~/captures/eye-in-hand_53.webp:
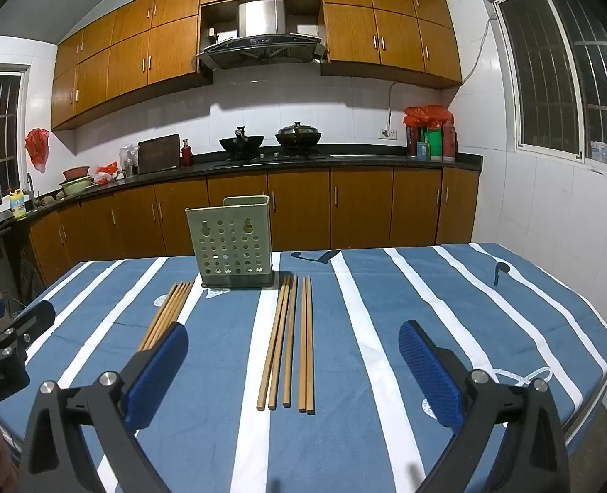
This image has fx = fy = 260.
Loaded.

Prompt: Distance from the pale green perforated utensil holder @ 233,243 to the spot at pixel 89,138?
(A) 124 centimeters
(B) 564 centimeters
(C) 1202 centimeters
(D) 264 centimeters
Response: (D) 264 centimeters

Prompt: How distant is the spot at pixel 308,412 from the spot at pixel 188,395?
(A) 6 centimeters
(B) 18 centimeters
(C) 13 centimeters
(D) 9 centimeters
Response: (C) 13 centimeters

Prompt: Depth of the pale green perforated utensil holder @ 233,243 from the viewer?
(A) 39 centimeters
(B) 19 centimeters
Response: (A) 39 centimeters

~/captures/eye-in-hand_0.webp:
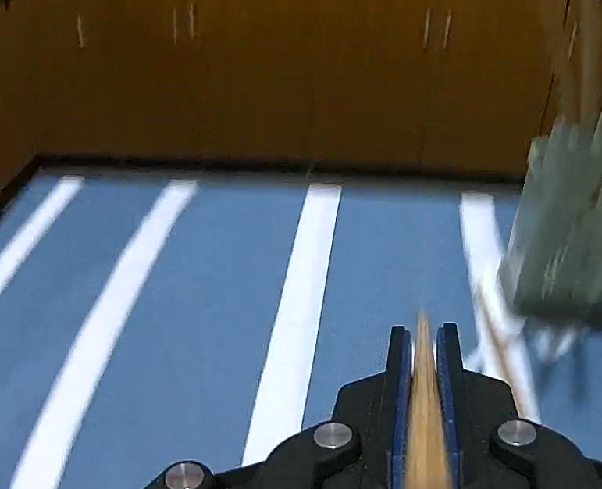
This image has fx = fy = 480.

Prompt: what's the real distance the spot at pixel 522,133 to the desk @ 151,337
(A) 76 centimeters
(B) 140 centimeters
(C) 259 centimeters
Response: (B) 140 centimeters

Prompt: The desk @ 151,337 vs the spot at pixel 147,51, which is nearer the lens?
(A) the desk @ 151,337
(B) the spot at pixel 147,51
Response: (A) the desk @ 151,337

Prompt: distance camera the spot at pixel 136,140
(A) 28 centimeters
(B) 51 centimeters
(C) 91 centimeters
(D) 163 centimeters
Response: (D) 163 centimeters

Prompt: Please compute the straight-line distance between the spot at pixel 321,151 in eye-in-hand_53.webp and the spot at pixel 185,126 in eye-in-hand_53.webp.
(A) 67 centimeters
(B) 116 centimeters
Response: (B) 116 centimeters

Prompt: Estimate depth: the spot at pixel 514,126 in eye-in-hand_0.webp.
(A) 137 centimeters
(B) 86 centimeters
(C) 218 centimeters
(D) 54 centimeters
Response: (A) 137 centimeters

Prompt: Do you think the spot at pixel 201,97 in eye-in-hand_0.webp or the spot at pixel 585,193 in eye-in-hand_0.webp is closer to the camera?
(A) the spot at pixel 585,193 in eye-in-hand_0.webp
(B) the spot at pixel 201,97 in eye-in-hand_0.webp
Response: (A) the spot at pixel 585,193 in eye-in-hand_0.webp

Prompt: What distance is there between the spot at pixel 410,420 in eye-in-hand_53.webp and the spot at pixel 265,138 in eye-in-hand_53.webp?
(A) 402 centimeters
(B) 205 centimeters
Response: (B) 205 centimeters

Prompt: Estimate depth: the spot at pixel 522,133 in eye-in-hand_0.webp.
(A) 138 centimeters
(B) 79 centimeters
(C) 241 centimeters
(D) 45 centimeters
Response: (A) 138 centimeters

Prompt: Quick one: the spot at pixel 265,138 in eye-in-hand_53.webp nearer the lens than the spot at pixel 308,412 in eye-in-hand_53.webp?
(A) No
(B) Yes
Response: (A) No

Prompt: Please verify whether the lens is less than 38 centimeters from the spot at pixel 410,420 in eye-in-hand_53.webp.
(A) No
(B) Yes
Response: (B) Yes

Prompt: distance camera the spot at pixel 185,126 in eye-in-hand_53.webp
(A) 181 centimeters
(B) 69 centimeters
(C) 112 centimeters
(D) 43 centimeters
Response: (A) 181 centimeters

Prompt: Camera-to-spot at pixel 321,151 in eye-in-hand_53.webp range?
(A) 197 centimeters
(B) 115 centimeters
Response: (A) 197 centimeters

